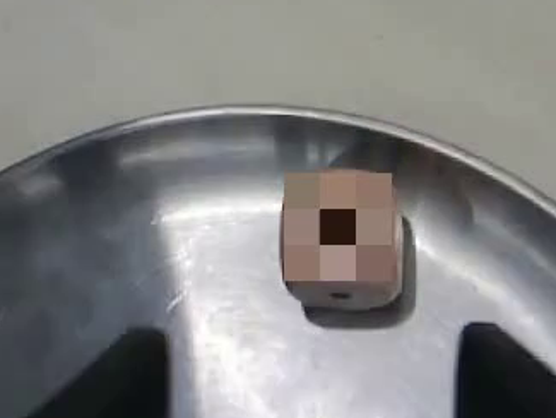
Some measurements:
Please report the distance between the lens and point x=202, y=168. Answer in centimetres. ~24.2 cm
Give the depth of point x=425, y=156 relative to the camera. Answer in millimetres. ~227 mm
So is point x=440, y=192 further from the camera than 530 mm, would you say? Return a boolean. false
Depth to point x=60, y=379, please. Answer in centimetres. ~22.7 cm
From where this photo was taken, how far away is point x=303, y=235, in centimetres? ~20.5 cm
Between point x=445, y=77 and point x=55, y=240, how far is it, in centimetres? ~12.4 cm
